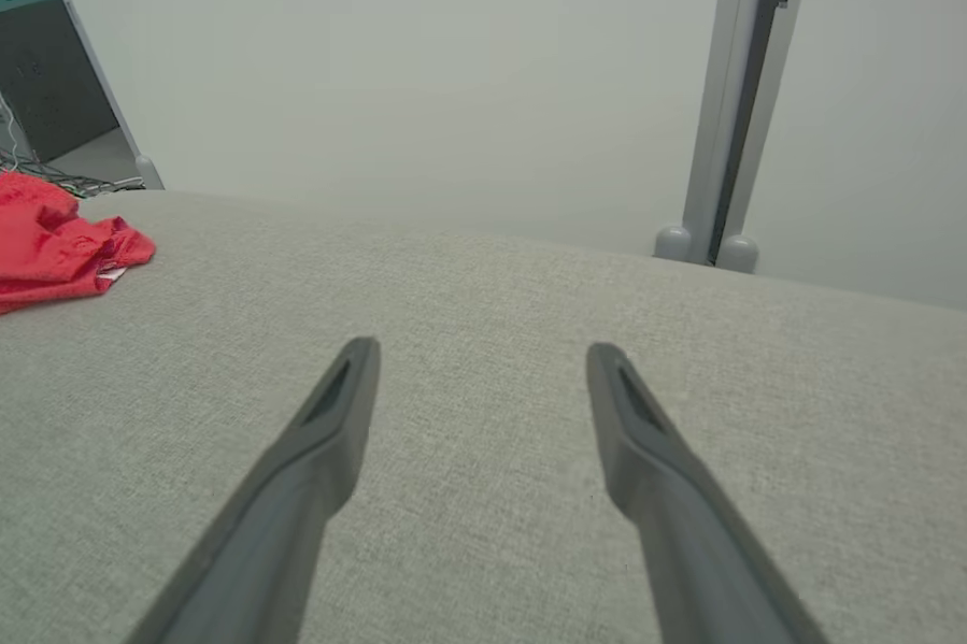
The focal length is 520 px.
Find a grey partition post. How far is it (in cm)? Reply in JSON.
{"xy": [726, 108], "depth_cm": 51.2}
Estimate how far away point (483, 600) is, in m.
0.17
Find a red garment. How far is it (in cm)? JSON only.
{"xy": [9, 244], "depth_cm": 35.7}
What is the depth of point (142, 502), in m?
0.21
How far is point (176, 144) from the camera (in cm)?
92.1
